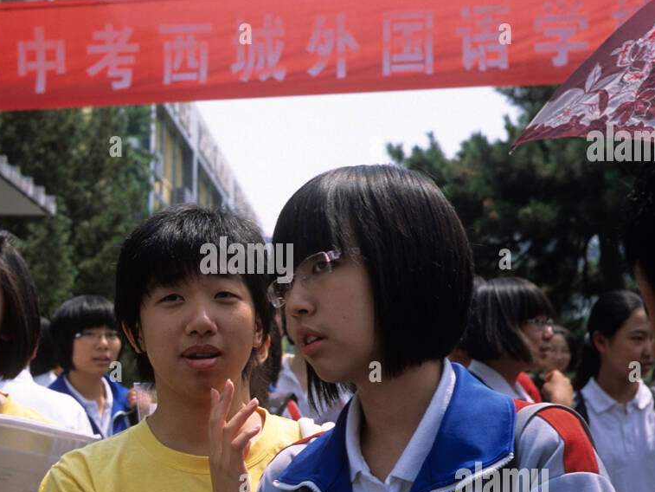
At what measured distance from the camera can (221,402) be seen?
1537mm

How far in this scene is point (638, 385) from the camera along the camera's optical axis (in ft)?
12.7

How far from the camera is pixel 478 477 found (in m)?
1.24

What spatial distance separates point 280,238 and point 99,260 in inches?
469

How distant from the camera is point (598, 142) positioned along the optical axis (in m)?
2.22

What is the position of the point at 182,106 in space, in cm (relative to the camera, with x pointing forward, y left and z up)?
(2557, 404, 385)

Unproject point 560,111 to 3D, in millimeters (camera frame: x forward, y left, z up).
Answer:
(2089, -506, 293)

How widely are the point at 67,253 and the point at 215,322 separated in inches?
416

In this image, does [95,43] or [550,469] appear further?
[95,43]

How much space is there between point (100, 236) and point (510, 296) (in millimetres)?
10422

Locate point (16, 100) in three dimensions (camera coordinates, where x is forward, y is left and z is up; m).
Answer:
(3.57, 1.22, 0.57)

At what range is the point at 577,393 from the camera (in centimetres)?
402

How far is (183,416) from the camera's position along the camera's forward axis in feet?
5.58

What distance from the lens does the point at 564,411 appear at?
134 centimetres

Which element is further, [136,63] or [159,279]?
[136,63]

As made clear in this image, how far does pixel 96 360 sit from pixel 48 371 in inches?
31.9

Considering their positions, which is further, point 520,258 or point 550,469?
point 520,258

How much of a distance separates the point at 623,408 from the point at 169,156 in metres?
23.9

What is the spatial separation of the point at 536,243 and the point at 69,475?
10.6 m

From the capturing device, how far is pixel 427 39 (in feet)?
11.7

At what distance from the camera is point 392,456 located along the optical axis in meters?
1.39

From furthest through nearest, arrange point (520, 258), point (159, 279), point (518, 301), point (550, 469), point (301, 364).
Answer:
point (520, 258), point (301, 364), point (518, 301), point (159, 279), point (550, 469)

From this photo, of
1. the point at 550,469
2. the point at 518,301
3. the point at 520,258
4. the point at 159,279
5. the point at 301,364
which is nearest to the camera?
the point at 550,469
